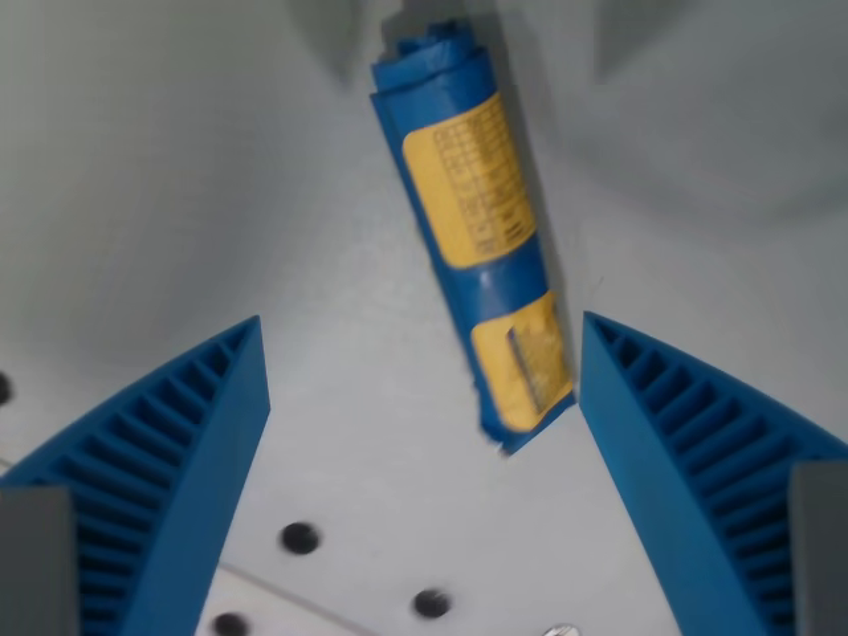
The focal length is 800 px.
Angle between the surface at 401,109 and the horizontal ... 34°
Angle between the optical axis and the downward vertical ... 24°
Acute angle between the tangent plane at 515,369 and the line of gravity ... 89°
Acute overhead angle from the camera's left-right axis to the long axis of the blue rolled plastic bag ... 72°
